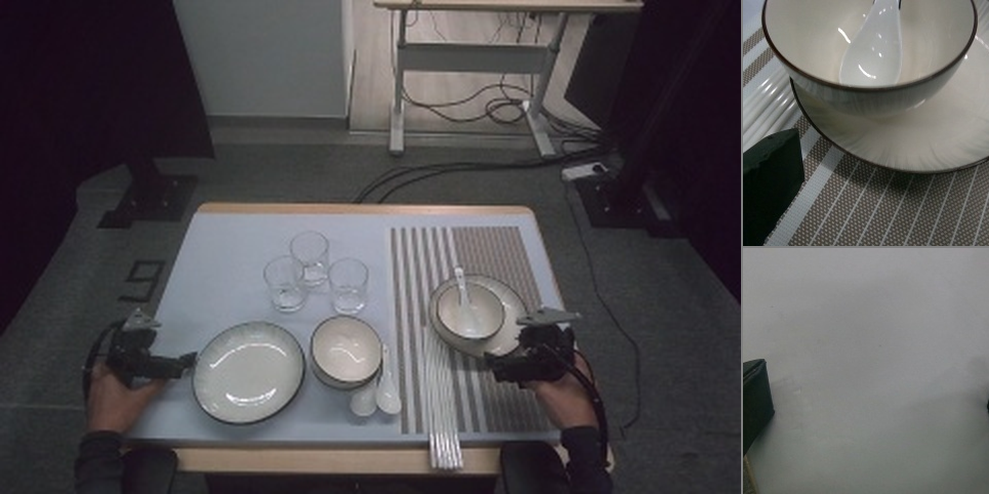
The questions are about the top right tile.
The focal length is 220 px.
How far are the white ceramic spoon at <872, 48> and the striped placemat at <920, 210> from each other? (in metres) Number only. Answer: 0.116
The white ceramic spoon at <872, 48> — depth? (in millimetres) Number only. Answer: 160
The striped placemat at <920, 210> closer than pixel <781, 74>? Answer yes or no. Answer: yes
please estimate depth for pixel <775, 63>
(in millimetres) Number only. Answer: 200
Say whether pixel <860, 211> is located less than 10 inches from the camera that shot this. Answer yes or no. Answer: yes
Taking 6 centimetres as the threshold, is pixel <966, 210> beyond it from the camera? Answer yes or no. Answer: yes
